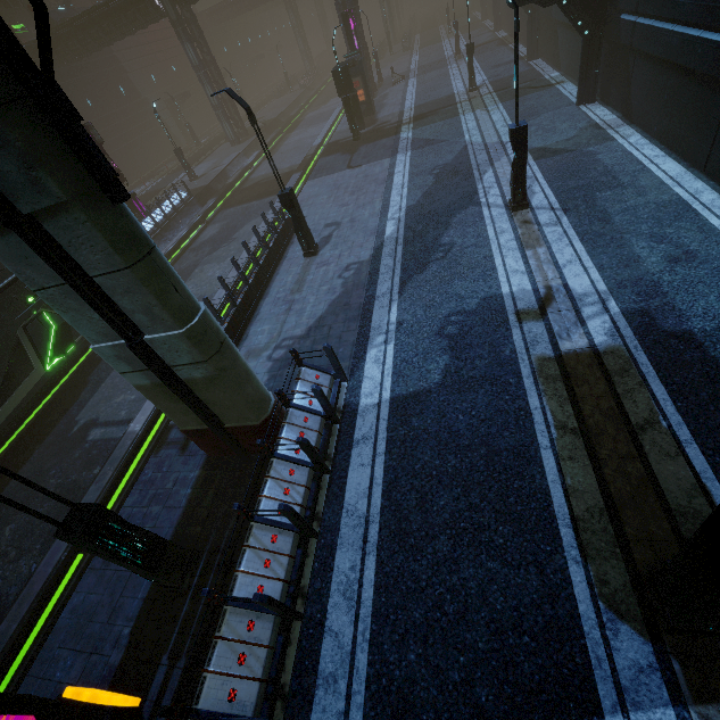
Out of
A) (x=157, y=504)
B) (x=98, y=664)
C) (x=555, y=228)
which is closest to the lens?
(x=98, y=664)

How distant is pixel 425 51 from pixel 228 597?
5434 centimetres

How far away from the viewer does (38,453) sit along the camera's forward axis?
12.5 metres

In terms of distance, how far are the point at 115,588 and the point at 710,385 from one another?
11409 millimetres

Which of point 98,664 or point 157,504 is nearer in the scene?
point 98,664

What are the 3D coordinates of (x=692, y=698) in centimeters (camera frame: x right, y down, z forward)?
(363, 370, 398)

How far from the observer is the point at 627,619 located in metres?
4.58

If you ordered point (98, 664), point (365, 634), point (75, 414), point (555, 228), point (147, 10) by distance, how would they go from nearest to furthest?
point (365, 634)
point (98, 664)
point (555, 228)
point (75, 414)
point (147, 10)

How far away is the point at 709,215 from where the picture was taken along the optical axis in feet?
30.2

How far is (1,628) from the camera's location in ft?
24.5

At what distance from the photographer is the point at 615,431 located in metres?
6.18

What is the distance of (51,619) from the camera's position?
7870 millimetres

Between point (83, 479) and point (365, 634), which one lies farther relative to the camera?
point (83, 479)

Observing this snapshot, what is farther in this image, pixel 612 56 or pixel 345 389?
pixel 612 56

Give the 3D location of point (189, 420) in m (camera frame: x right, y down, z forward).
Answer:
(-3.46, 1.22, 7.37)

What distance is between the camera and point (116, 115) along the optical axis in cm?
3821

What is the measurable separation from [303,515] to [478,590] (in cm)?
309

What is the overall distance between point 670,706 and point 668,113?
15.4 meters

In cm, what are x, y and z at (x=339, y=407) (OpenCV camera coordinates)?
(-47, 110, 836)

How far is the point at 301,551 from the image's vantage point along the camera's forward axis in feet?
20.3

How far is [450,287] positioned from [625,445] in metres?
5.79

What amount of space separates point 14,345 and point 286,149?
28.5 m

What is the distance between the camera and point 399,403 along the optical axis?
7987mm
